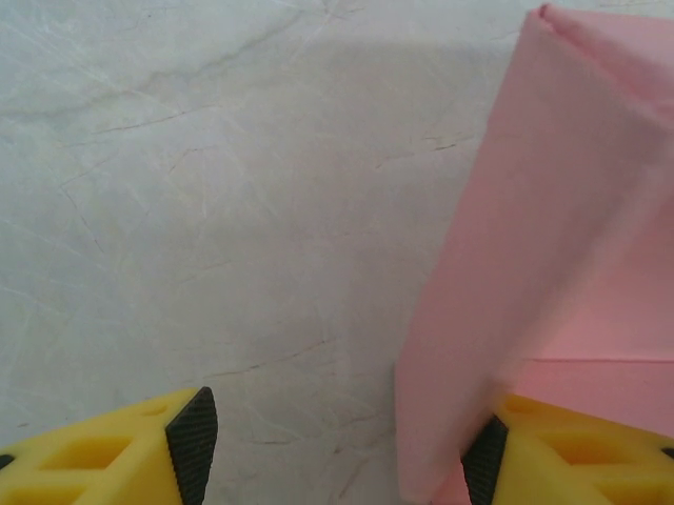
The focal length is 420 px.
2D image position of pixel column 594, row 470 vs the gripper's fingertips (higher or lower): Lower.
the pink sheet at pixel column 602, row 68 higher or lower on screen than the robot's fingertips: Higher.
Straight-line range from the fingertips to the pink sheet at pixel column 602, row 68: 3.1 inches.
